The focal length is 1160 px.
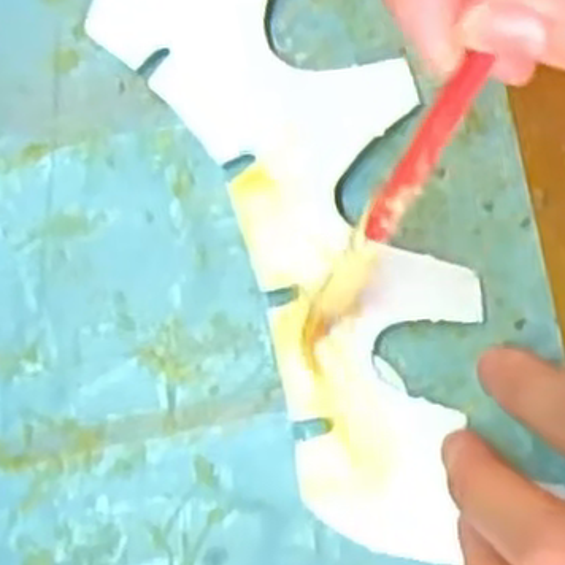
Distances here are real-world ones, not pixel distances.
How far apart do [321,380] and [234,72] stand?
84 mm

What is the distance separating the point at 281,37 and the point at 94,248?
0.07 meters

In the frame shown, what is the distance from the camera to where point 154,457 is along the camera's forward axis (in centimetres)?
29.2

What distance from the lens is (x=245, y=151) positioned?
0.30m

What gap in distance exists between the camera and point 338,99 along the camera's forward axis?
29.8 centimetres

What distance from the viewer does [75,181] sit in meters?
0.31

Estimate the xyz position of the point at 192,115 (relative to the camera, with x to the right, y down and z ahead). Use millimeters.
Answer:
(-23, -44, 305)

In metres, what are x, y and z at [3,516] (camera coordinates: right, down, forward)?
(-0.067, 0.056, 0.294)

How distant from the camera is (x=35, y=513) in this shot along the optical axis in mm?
293

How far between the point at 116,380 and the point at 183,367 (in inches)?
0.67

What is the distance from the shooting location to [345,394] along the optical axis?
0.937 ft

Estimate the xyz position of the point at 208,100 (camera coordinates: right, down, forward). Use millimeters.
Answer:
(-19, -48, 304)

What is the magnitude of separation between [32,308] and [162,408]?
4.3 centimetres

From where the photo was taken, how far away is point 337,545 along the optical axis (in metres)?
0.28

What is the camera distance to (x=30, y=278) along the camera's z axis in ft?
1.00

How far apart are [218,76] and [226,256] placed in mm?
47

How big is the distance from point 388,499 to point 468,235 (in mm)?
69

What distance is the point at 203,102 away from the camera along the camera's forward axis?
30.5 centimetres
